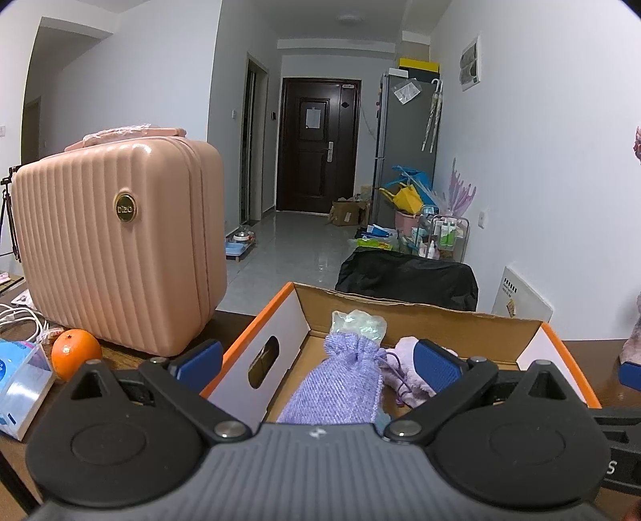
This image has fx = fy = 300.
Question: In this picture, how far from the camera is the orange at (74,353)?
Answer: 0.219 meters.

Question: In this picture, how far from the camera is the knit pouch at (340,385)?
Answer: 0.192 meters.

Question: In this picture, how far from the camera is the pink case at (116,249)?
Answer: 0.239 meters.

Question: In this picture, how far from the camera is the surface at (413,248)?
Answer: 2.105 meters.

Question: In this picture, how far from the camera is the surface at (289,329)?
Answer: 0.326 meters.

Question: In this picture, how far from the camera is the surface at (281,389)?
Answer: 0.282 meters.

